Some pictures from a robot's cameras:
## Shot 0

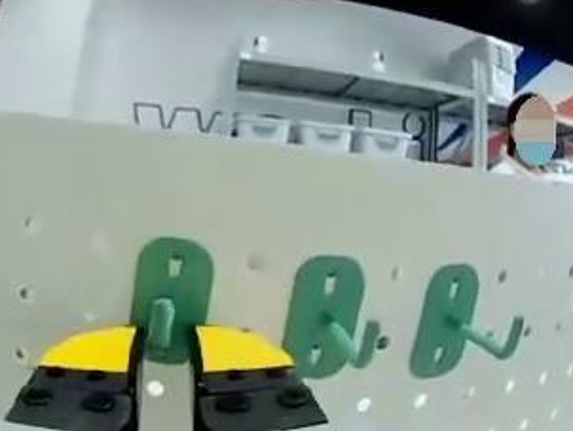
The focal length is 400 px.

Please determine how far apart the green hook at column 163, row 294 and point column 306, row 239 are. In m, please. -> about 0.050 m
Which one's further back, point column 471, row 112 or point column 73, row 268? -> point column 471, row 112
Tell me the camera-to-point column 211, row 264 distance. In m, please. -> about 0.128 m
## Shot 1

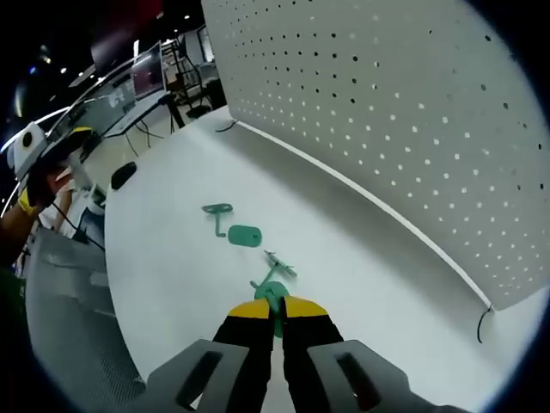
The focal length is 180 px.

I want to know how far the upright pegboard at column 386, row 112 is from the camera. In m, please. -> about 0.140 m
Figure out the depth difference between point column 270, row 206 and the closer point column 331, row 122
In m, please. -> about 0.042 m
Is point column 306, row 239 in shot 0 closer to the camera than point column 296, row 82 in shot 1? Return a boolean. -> true
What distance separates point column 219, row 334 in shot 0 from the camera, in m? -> about 0.113 m
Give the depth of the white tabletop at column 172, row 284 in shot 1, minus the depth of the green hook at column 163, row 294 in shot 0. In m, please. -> 0.070 m
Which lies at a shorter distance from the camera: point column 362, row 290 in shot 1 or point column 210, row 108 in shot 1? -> point column 362, row 290 in shot 1
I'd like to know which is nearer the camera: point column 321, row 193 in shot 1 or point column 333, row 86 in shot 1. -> point column 333, row 86 in shot 1
